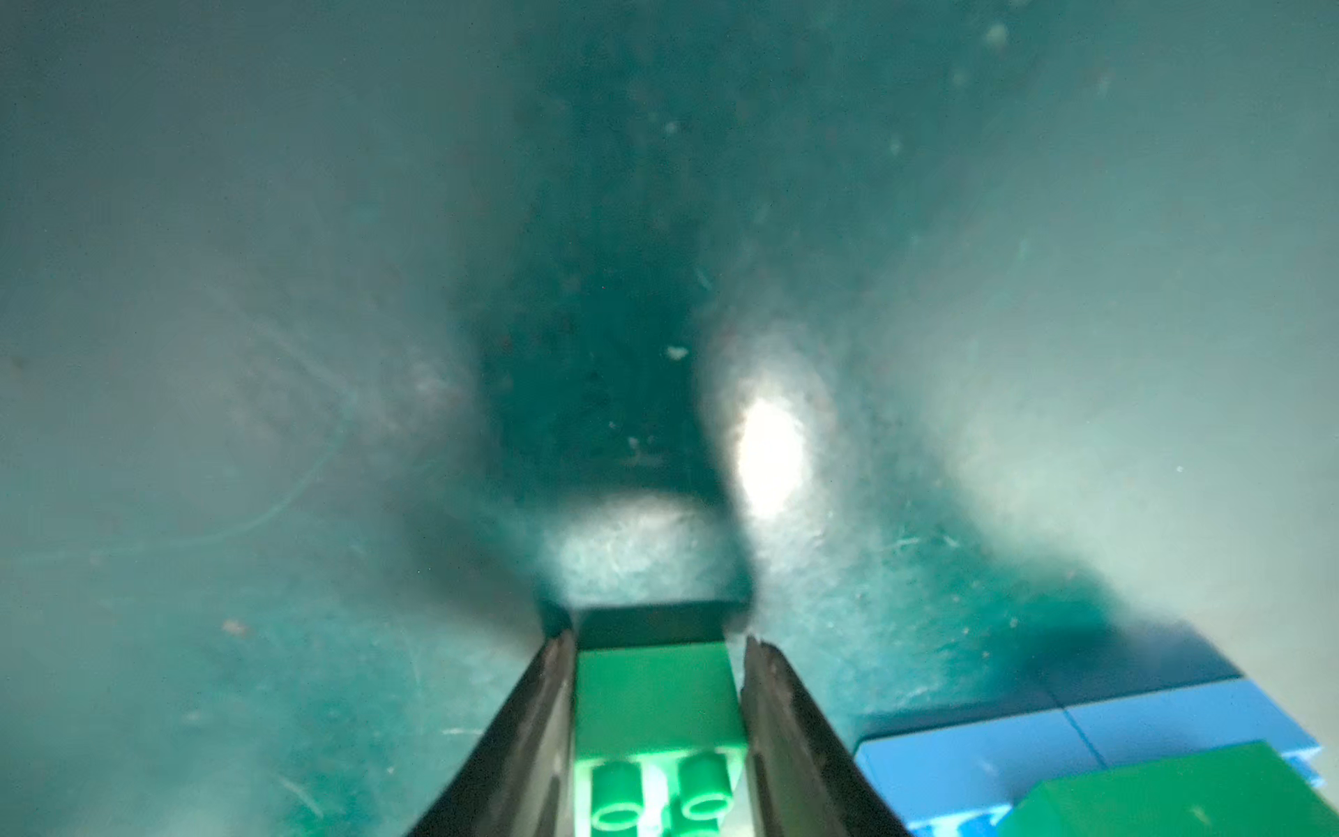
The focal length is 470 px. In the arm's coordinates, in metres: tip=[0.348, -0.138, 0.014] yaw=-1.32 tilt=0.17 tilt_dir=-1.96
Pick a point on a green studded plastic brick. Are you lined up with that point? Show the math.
Green studded plastic brick: pixel (662, 745)
Going straight down, the gripper lands at: (664, 673)
Offset right in the picture ≈ -0.002 m
Offset up in the picture ≈ 0.008 m (measured in the arm's xy plane; from this camera angle, the point appears below the landing spot)
Picture right, in the arm's axes = (cos(yaw), sin(yaw)) = (cos(-1.32), sin(-1.32)) = (0.248, -0.969)
Picture up, in the arm's axes = (-sin(yaw), cos(yaw)) = (0.969, 0.248)
Move = offset right × picture right + offset up × picture up = -0.002 × (0.248, -0.969) + 0.008 × (0.969, 0.248) = (0.007, 0.004) m
Target = tip + move = (0.348, -0.138) + (0.007, 0.004) = (0.355, -0.134) m
Length of the move = √(0.007² + 0.004²) = 0.008 m
Lined up (within 0.02 m)? 0.008 < 0.02, so yes
